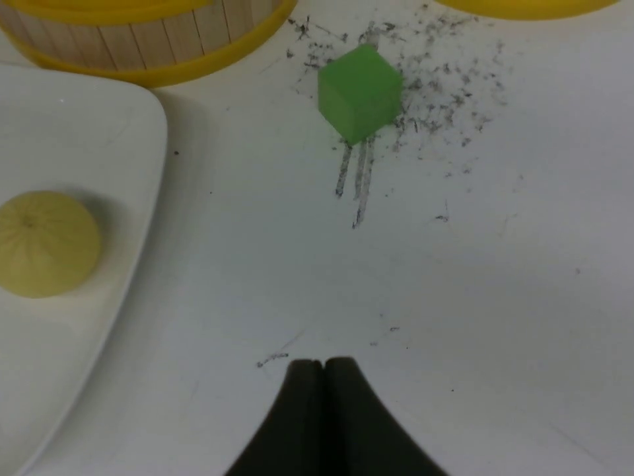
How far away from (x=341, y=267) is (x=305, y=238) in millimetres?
26

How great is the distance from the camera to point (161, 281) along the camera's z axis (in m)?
0.31

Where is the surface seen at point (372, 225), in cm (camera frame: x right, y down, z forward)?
(3.0, -0.7, 32.5)

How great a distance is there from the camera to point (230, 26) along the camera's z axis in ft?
1.17

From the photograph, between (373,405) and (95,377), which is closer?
(373,405)

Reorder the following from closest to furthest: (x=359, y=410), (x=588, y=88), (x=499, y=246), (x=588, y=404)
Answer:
(x=359, y=410) < (x=588, y=404) < (x=499, y=246) < (x=588, y=88)

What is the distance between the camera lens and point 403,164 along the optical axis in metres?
0.34

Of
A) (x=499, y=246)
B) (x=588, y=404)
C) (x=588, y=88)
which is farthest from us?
(x=588, y=88)

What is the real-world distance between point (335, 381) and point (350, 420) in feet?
0.04

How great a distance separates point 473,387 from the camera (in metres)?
0.28

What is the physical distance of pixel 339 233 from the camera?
323 millimetres

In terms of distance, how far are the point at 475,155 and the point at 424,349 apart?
12.0 cm

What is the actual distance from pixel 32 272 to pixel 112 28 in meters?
0.14

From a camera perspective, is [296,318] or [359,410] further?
[296,318]

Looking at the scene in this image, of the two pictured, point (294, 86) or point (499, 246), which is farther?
point (294, 86)

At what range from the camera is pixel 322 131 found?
1.163 ft

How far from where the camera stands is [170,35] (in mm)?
339

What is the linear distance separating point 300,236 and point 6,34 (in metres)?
0.23

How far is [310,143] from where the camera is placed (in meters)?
0.35

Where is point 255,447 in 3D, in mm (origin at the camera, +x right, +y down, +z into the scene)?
(-9, 29, 83)

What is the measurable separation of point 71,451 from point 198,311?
0.09 m

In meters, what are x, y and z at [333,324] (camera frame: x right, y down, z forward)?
(0.008, 0.044, 0.300)

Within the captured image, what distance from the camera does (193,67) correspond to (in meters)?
0.37
